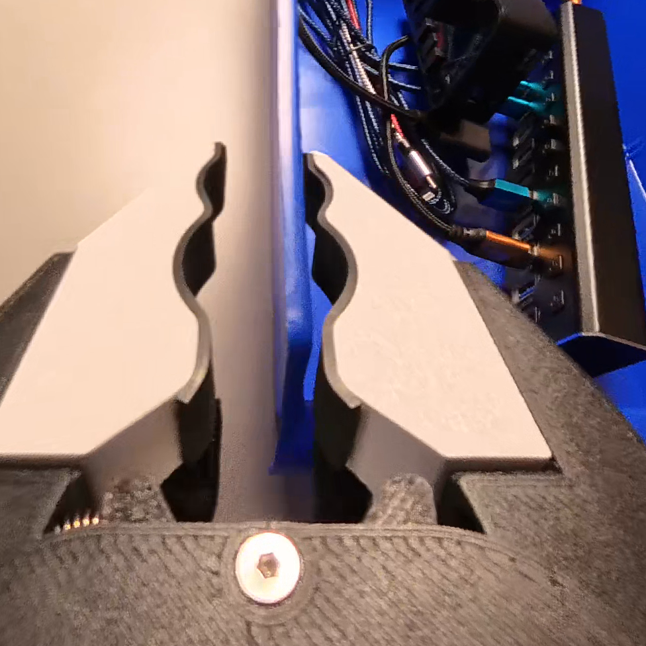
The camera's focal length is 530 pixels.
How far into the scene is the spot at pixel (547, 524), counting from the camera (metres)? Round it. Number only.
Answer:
0.07
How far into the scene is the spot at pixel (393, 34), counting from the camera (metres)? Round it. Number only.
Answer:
0.27
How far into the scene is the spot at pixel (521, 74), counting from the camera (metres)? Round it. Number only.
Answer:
0.20
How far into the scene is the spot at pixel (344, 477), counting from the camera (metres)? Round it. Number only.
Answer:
0.19
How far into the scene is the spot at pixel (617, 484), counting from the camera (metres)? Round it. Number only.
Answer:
0.07
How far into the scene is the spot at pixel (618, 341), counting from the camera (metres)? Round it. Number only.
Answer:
0.18
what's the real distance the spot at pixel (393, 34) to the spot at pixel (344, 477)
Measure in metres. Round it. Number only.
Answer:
0.23
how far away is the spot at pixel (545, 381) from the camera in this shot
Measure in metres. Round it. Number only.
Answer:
0.08
